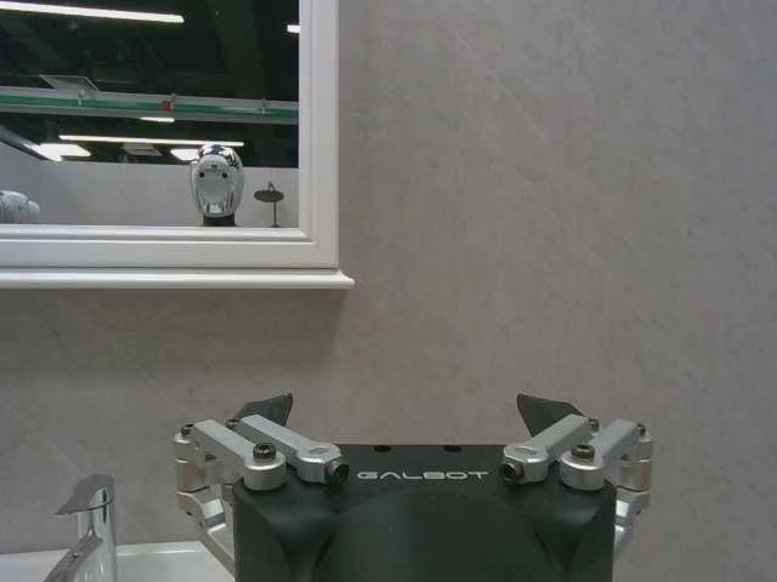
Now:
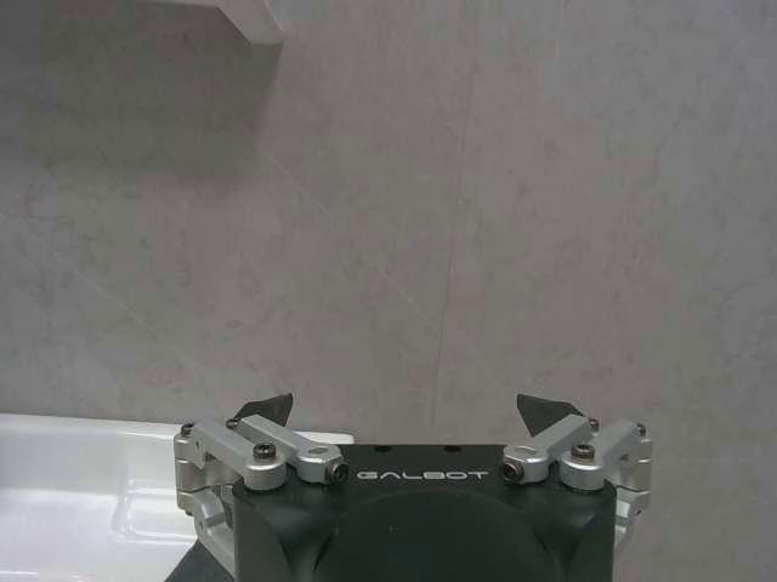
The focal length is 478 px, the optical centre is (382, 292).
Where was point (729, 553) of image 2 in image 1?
out of view
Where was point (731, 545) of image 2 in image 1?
out of view
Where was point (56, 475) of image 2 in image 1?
out of view
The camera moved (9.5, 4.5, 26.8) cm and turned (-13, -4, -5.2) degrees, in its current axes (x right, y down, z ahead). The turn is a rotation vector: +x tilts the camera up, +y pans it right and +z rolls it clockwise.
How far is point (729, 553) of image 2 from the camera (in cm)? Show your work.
In image 1: out of view, so can't triangulate
Estimated depth ≈ 56.9 cm
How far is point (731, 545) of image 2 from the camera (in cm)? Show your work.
In image 1: out of view, so can't triangulate
Estimated depth ≈ 56.6 cm
